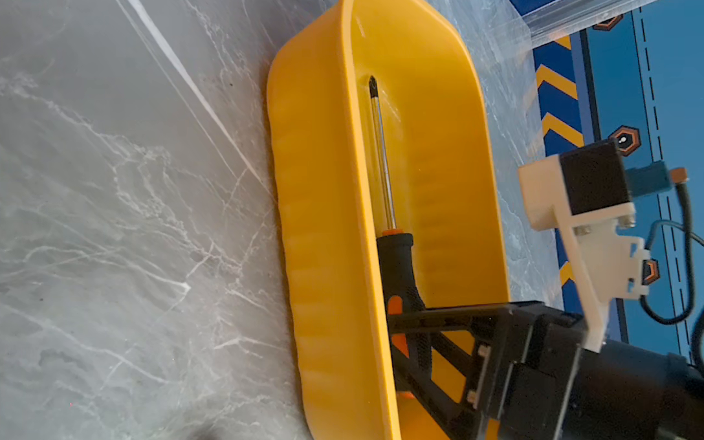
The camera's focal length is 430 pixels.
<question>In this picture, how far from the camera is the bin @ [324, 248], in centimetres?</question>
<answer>19.9 centimetres.</answer>
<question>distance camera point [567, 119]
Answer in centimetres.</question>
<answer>77.8 centimetres.</answer>
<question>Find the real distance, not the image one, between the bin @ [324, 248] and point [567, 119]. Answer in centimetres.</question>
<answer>71.7 centimetres.</answer>
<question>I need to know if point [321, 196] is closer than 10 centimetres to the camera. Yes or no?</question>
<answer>No.</answer>
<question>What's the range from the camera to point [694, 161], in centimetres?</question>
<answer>66.6 centimetres.</answer>
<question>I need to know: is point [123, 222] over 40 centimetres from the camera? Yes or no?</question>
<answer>No.</answer>
